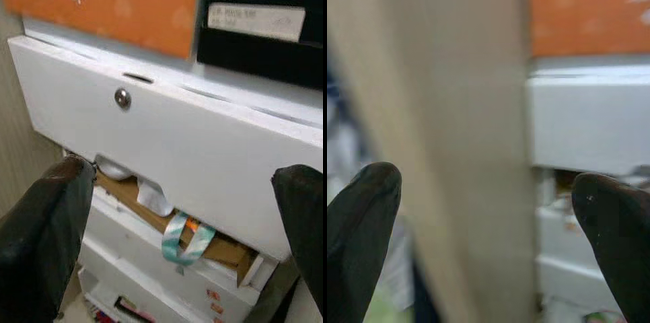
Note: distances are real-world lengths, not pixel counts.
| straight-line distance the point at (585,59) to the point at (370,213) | 341 mm |
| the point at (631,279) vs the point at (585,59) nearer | The point at (631,279) |
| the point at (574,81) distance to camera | 351 mm |
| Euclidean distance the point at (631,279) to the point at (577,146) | 344 mm |
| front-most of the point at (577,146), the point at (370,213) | The point at (370,213) |
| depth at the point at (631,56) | 325 mm |
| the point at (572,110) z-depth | 369 mm |
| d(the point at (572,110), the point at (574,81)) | 37 mm |
